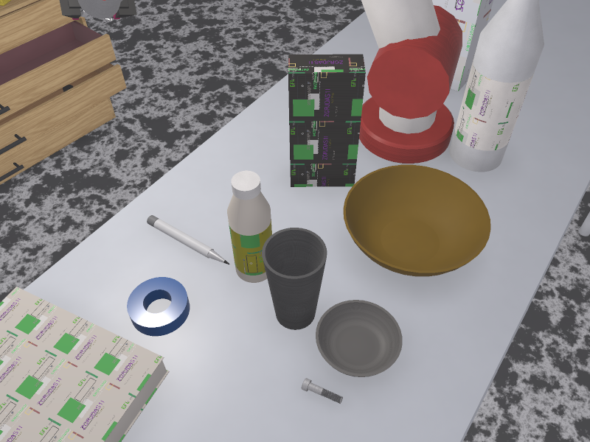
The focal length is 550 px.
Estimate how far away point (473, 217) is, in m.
0.681
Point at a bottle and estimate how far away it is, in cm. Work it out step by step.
Location: (248, 225)
Edges: (230, 228), (271, 225)
Size in the image = √((271 − 230)² + (228 − 225)²) = 41 px
Real size ≈ 4.5 cm
Distance from the camera = focal length × real size ÷ size in the image = 550 × 4.5 ÷ 41 = 60.4 cm
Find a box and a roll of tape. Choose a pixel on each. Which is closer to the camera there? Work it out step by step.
Box: at (324, 118), depth ≈ 67.9 cm
Roll of tape: at (161, 319), depth ≈ 60.8 cm
Comparison: 60.8 < 67.9
Closer to the camera: roll of tape
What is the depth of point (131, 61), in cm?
208.1
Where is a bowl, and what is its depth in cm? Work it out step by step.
Location: (358, 338)
Edges: (316, 338), (402, 338)
Size in the image = 402 − 316 = 86 px
Real size ≈ 9.2 cm
Distance from the camera = focal length × real size ÷ size in the image = 550 × 9.2 ÷ 86 = 58.8 cm
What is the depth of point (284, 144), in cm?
83.1
